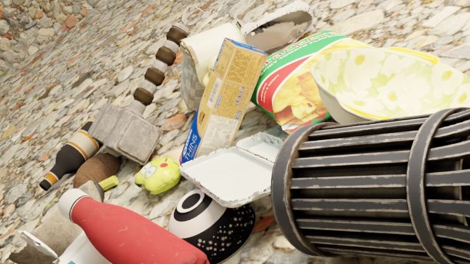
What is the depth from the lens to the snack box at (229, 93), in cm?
87.4
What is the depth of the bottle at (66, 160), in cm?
126.6
